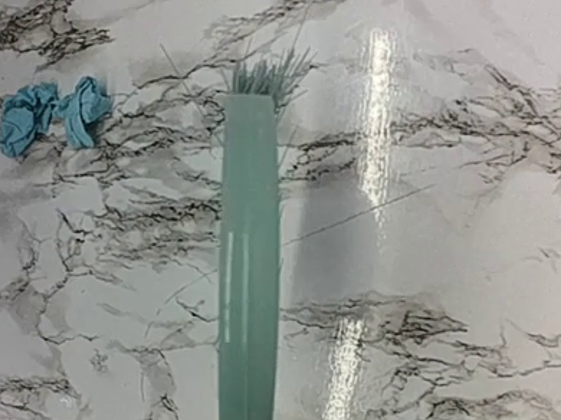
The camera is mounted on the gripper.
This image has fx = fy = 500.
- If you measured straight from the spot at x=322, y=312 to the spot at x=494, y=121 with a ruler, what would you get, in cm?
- 15.5cm
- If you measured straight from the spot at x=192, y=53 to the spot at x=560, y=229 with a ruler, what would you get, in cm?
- 25.8cm
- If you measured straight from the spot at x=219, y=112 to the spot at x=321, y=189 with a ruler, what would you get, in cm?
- 8.2cm
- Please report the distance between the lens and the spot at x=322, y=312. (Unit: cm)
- 29.7cm
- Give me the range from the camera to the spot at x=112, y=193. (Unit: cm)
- 33.0cm
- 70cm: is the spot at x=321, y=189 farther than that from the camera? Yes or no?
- no
